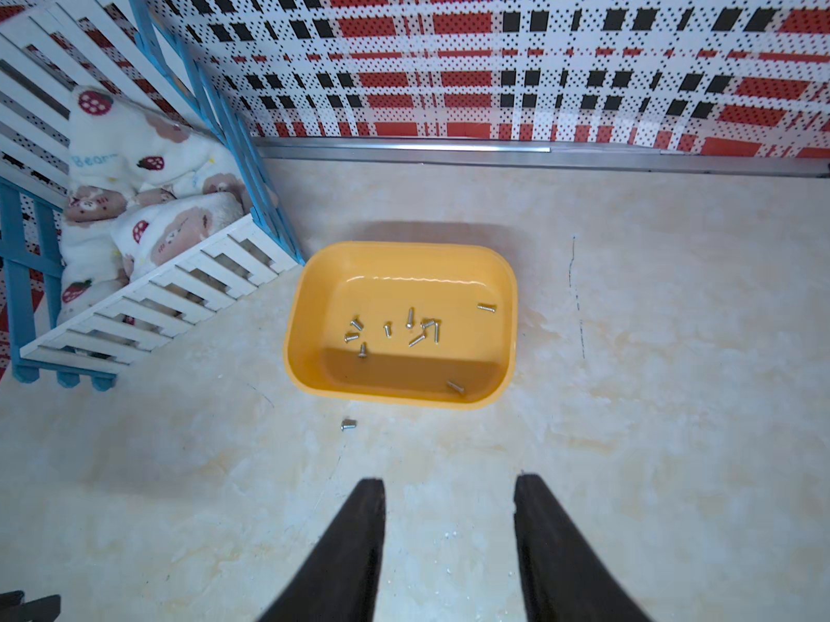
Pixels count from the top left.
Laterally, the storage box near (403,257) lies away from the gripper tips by 0.05 meters to the left.
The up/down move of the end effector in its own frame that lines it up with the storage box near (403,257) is 0.05 meters down.
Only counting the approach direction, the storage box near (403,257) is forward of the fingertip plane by 0.33 meters.
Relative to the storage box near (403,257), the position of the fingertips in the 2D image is lower.
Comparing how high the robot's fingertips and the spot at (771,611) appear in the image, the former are higher.
